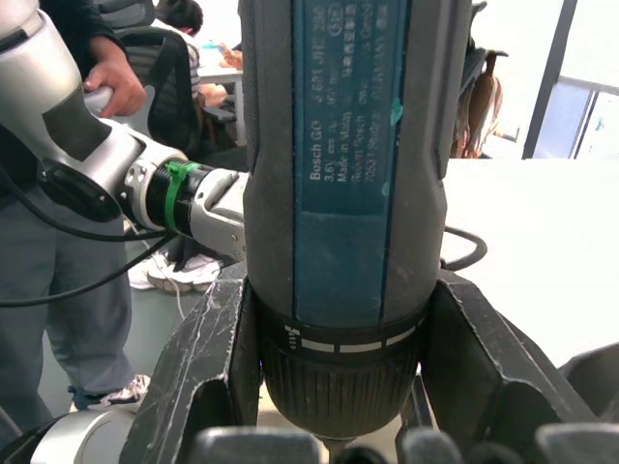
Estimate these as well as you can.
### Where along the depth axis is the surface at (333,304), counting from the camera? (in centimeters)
Approximately 6.5 cm

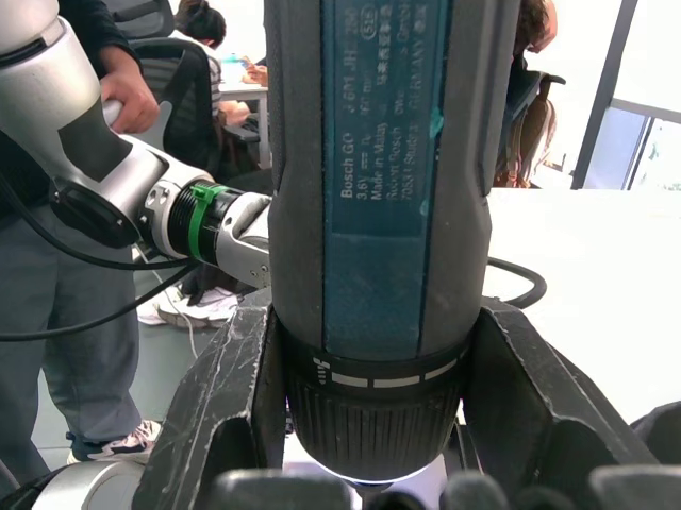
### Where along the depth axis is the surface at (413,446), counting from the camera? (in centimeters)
Approximately 8.1 cm

